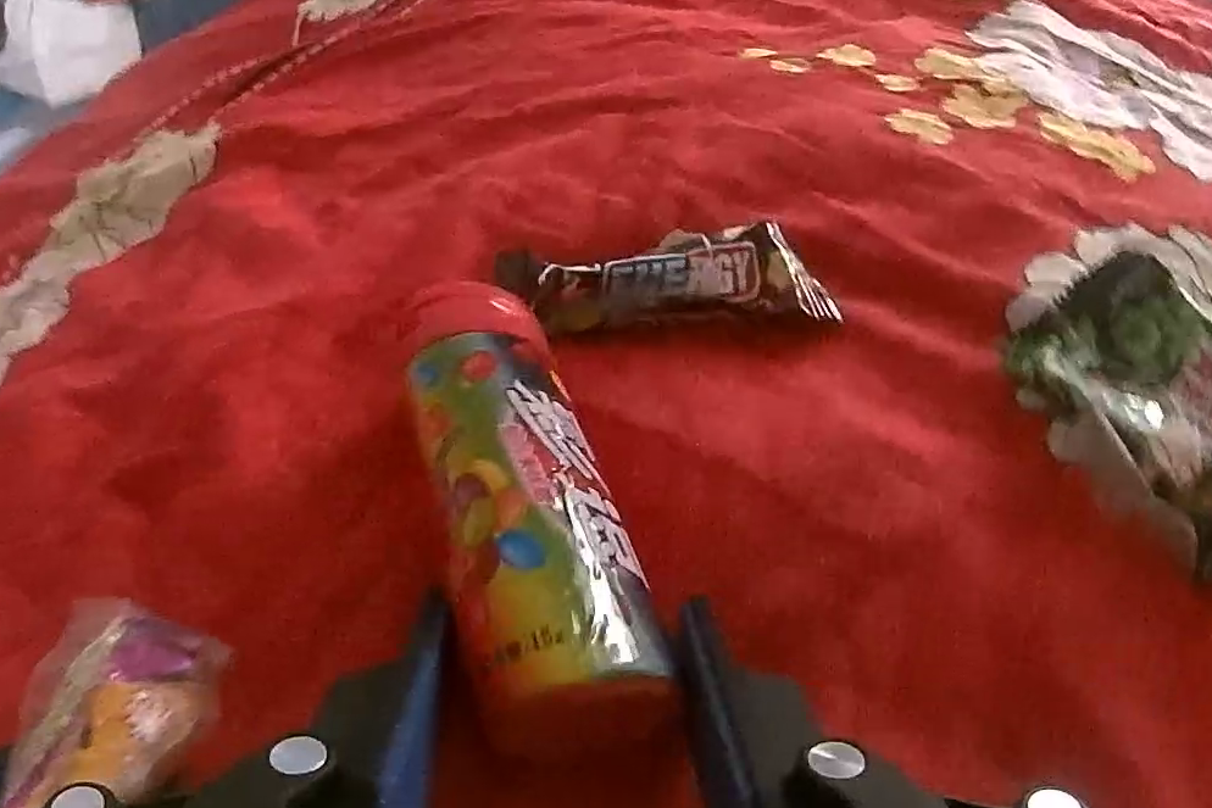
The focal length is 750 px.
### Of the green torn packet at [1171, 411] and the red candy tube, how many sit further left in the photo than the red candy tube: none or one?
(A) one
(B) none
(B) none

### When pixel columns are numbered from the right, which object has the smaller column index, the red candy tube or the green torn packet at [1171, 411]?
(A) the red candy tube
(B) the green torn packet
(B) the green torn packet

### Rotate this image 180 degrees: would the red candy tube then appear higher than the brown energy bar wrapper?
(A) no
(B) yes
(B) yes

